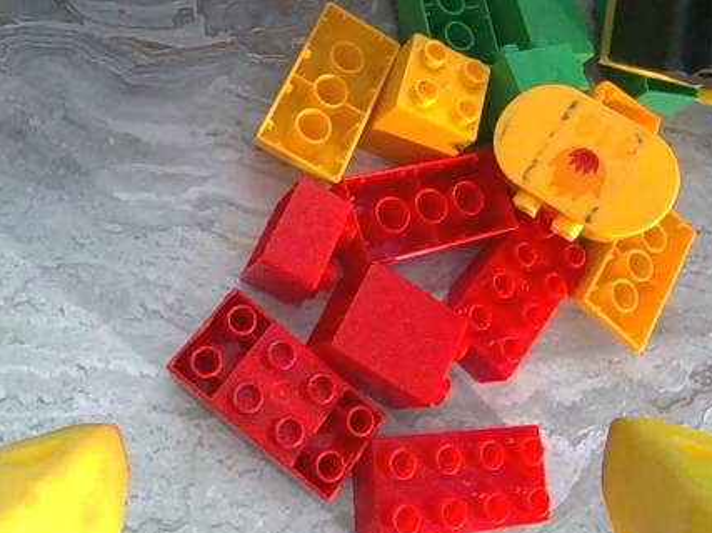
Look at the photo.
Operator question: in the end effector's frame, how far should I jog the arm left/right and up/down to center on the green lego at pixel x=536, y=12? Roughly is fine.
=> 7 cm to the right; 3 cm up.
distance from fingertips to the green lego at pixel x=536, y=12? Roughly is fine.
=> About 22 cm.
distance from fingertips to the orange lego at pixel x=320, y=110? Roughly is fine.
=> About 15 cm.
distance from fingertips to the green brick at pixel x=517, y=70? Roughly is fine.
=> About 17 cm.
